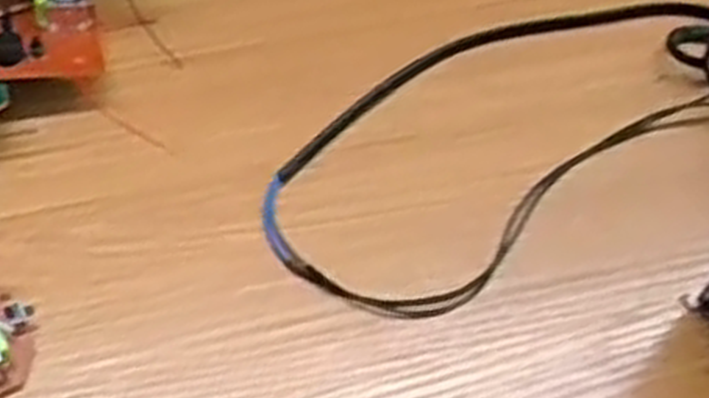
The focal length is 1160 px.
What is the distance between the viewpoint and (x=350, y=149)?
43.7 centimetres

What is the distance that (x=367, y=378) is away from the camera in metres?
0.394

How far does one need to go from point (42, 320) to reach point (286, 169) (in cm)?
10.4

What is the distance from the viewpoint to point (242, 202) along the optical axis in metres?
0.423

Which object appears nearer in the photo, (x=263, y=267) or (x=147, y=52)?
(x=263, y=267)

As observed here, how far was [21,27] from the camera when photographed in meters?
0.443

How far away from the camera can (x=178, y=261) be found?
410 millimetres

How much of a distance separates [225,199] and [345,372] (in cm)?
7.9

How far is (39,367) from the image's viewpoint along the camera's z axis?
0.381m

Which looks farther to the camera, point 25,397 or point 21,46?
point 21,46

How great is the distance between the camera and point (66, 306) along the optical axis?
0.395 metres

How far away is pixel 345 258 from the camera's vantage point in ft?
1.360

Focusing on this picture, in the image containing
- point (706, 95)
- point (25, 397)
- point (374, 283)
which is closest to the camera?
point (25, 397)

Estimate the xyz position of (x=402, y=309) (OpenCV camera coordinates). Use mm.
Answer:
(17, 39, 409)

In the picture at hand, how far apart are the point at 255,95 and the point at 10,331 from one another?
0.137 m

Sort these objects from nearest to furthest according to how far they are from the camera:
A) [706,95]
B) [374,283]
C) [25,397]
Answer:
[25,397] < [374,283] < [706,95]

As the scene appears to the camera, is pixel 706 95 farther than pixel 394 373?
Yes

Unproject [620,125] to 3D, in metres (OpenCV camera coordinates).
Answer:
(0.101, -0.028, 0.450)

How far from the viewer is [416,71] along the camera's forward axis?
1.493 feet

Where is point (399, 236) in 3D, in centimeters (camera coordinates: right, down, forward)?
(1.6, 1.4, 42.3)

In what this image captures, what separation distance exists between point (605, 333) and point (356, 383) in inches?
3.61

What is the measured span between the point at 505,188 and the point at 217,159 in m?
0.108

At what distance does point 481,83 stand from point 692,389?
13.7cm
